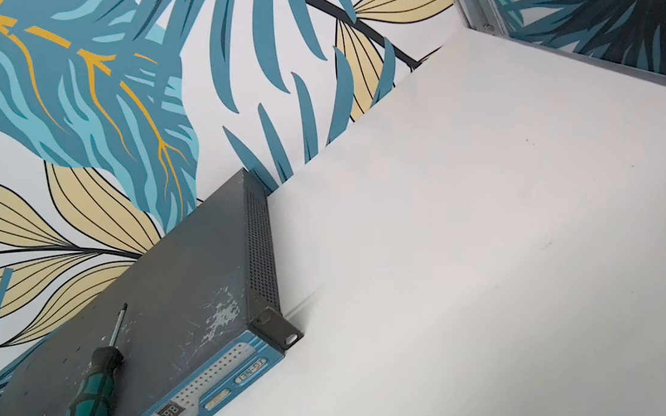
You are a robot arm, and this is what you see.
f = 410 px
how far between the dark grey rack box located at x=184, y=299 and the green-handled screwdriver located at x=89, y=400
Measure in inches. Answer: The actual distance between the dark grey rack box located at x=184, y=299 and the green-handled screwdriver located at x=89, y=400 is close to 4.1 inches.
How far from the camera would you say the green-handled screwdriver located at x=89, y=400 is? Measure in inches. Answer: The green-handled screwdriver located at x=89, y=400 sits 13.6 inches from the camera.
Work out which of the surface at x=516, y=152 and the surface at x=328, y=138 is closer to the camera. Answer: Of the two, the surface at x=516, y=152 and the surface at x=328, y=138, the one nearest the camera is the surface at x=516, y=152.
